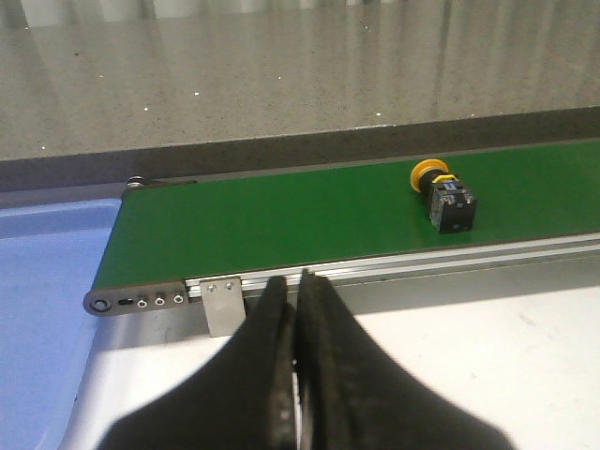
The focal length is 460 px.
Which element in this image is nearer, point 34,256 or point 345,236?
point 345,236

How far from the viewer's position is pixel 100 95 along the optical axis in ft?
2.177

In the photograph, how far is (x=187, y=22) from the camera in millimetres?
1017

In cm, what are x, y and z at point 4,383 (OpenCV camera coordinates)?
(-24.3, 14.7, 37.9)

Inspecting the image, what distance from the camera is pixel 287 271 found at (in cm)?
38.3

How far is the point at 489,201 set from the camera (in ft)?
1.463

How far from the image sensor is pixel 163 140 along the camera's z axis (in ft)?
1.756

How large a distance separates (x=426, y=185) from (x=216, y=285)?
0.701 ft

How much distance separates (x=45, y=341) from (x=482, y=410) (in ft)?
1.221

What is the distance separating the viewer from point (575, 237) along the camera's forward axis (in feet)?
1.315

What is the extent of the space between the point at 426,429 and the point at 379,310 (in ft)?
1.257

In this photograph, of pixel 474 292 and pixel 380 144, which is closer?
pixel 474 292

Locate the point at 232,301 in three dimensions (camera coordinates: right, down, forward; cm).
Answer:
(-5.8, 8.3, 39.1)

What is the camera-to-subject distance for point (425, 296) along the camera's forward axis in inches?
17.49

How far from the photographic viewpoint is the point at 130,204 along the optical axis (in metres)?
0.474

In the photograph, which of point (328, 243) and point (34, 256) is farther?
point (34, 256)

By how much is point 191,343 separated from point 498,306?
11.11 inches

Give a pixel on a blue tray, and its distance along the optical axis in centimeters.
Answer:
(37, 282), 48.0 centimeters
